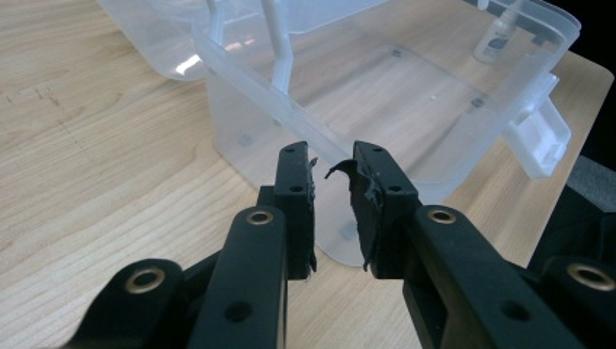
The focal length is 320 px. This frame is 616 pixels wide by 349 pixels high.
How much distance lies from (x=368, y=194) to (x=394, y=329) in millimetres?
149

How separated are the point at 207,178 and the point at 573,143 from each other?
397 millimetres

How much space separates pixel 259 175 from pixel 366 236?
6.02 inches

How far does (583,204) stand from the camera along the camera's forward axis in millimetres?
399

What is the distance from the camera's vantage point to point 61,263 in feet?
0.635

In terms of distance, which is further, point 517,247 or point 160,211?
point 517,247

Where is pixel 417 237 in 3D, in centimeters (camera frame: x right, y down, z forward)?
(2.6, 1.5, 7.4)

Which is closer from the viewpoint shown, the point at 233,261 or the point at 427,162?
the point at 233,261

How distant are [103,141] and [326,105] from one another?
203mm

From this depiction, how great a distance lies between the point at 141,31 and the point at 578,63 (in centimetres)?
61.0

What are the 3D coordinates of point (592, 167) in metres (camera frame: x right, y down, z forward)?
(1.174, -0.024, 1.283)

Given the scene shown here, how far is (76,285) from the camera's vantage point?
0.188 m

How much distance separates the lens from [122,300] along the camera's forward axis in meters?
0.054

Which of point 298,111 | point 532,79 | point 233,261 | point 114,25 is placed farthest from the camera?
point 114,25

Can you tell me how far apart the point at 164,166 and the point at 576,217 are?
1.457 ft

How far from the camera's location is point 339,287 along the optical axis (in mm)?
213

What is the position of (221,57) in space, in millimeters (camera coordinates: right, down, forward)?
(-49, -67, 182)

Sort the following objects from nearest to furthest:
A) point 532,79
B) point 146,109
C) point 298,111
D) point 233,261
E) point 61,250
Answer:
point 233,261
point 298,111
point 61,250
point 532,79
point 146,109

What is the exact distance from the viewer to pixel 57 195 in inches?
8.67

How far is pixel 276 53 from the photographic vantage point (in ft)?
0.548

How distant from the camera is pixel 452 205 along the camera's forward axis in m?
0.272

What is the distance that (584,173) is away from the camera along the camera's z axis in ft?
4.118

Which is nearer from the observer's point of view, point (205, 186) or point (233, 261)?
point (233, 261)
